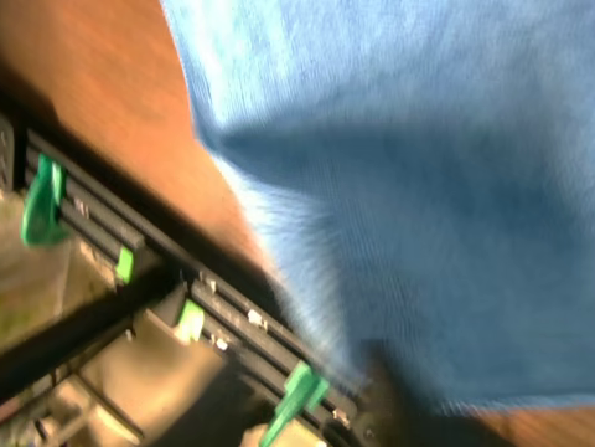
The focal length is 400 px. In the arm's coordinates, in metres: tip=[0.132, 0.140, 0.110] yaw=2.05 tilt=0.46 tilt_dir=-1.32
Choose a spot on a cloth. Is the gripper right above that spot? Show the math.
Cloth: pixel (448, 138)
Going straight down, the gripper lands at: (398, 229)
Gap right in the image ≈ 0.015 m
Gap up in the image ≈ 0.042 m
Image right, in the arm's axes = (cos(yaw), sin(yaw)) = (cos(2.05), sin(2.05)) = (-0.461, 0.887)
Image up, in the arm's axes = (-sin(yaw), cos(yaw)) = (-0.887, -0.461)
Move = gap right × image right + gap up × image up = 0.015 × (-0.461, 0.887) + 0.042 × (-0.887, -0.461) = (-0.044, -0.006) m
Target = tip + move = (0.132, 0.140) + (-0.044, -0.006) = (0.088, 0.134) m
Length of the move = √((-0.044)² + (-0.006)²) = 0.044 m
Lined up (within 0.02 m)? 0.044 ≥ 0.02, so no
